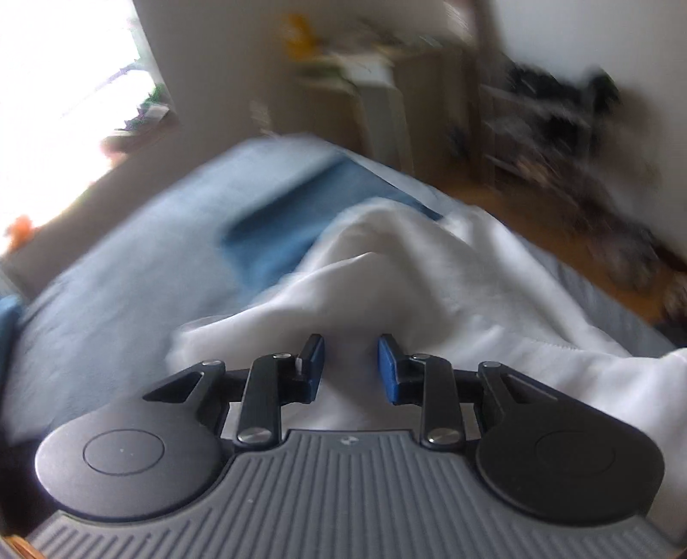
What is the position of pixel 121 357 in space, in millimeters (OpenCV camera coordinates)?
(-446, 166, 491)

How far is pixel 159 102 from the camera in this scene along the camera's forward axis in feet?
4.247

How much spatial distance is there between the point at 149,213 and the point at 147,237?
19.4cm

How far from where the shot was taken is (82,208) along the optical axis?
4.208ft

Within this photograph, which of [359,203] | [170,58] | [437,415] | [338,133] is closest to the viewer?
[437,415]

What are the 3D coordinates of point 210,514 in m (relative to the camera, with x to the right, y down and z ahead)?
(-0.023, 0.039, 0.037)

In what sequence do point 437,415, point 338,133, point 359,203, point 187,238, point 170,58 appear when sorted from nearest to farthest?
1. point 437,415
2. point 359,203
3. point 187,238
4. point 170,58
5. point 338,133

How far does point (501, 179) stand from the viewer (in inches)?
50.87

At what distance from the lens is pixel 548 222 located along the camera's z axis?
1138mm

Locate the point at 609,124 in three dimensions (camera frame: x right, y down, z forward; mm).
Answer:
(969, -551, 816)

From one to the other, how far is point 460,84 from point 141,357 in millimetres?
1513

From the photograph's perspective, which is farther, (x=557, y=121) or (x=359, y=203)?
(x=557, y=121)

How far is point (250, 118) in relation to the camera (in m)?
1.590

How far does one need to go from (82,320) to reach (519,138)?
155.6cm

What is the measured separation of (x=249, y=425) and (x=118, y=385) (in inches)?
22.81

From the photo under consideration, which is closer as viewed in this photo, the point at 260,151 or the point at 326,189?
the point at 326,189

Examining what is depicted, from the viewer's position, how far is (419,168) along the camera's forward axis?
1.418m

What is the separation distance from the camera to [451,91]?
4.093 ft

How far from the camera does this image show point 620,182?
90.8cm

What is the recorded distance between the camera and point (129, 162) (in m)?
1.348

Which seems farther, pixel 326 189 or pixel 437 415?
pixel 326 189

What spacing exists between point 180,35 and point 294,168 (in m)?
1.231

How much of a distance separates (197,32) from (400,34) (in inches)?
41.34
